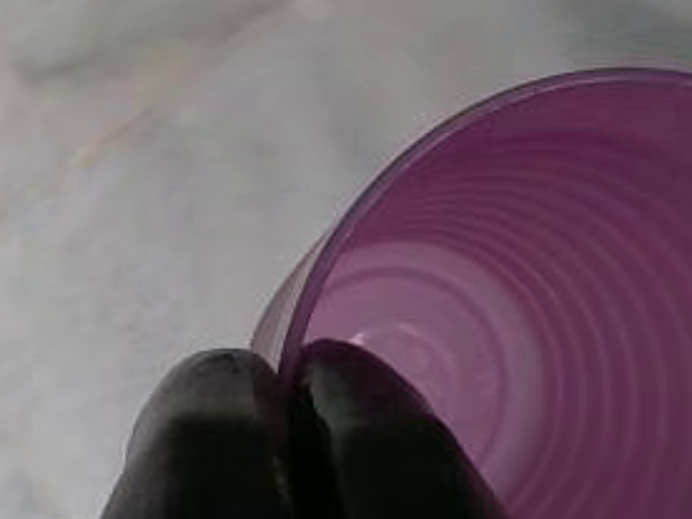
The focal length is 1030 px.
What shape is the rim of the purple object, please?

Round

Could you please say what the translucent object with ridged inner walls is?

It is a purple plastic cup.

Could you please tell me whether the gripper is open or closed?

Closed on a rim

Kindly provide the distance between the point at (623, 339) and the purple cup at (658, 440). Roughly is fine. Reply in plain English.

Roughly 15 mm.

